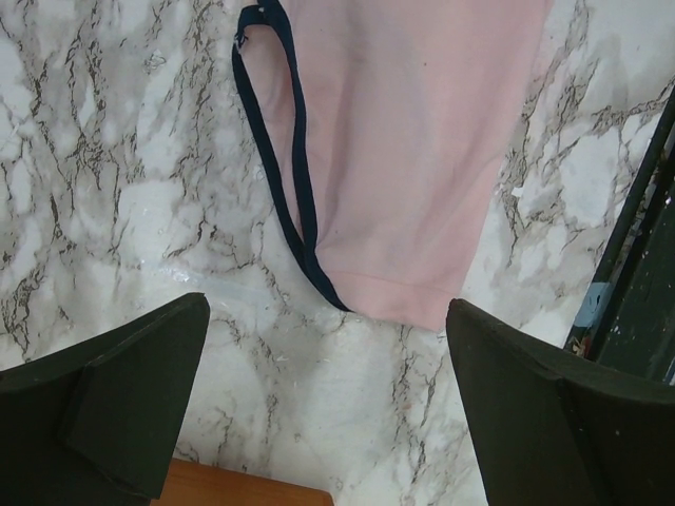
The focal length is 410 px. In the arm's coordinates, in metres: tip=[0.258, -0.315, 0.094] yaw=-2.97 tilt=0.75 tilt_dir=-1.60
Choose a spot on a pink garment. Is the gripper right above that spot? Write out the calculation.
Pink garment: pixel (413, 84)
Spot straight below the gripper: (304, 273)
Error right in the picture: about 0.060 m
Error up in the picture: about 0.098 m
Picture right, in the arm's axes = (cos(yaw), sin(yaw)) = (cos(-2.97), sin(-2.97)) = (-0.985, -0.171)
Picture up, in the arm's axes = (-sin(yaw), cos(yaw)) = (0.171, -0.985)
Move = error right * picture right + error up * picture up = 0.060 * (-0.985, -0.171) + 0.098 * (0.171, -0.985) = (-0.042, -0.107) m
Goal = tip + move = (0.258, -0.315) + (-0.042, -0.107) = (0.216, -0.422) m
Length of the move = sqrt((-0.042)^2 + (-0.107)^2) = 0.115 m
Lined up (within 0.02 m)? 0.115 >= 0.02, so no
